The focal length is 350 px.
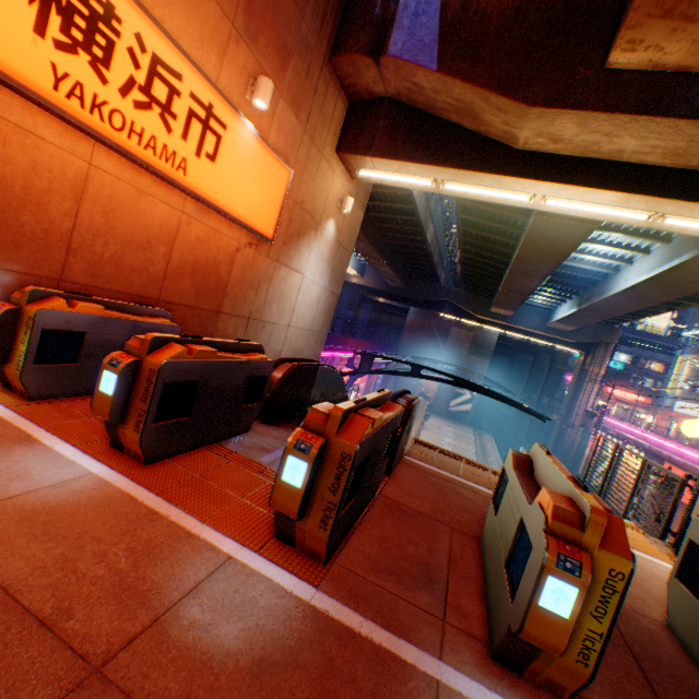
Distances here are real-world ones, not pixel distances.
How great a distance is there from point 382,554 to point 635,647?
7.15 feet

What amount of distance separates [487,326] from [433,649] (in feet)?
127

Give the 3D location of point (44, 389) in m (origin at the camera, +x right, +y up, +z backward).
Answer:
(-3.46, -0.45, -3.96)

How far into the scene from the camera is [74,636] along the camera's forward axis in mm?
1709

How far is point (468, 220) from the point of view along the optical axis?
63.9ft

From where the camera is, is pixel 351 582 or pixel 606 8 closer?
pixel 351 582

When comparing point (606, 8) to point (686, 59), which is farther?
point (606, 8)

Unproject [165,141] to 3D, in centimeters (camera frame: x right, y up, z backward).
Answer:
(-257, 290, -488)

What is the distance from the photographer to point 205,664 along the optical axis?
5.78ft

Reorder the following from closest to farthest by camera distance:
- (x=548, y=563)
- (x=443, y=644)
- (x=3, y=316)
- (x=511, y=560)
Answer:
(x=548, y=563)
(x=443, y=644)
(x=511, y=560)
(x=3, y=316)

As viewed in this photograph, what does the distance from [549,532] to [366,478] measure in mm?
1567

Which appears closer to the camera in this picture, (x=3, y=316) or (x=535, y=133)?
(x=3, y=316)

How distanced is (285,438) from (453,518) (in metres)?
2.44

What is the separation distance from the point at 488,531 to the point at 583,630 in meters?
1.53

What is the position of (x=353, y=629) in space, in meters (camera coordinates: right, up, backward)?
(0.02, -1.79, -2.23)

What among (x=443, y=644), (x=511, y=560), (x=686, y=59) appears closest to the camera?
(x=443, y=644)

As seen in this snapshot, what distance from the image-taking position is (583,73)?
638cm

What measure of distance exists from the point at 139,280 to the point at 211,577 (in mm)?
4620

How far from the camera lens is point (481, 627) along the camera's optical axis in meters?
2.58

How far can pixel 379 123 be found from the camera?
909 cm

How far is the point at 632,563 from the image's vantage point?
201cm

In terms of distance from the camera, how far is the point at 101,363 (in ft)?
14.7

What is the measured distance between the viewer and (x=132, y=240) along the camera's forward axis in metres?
5.08
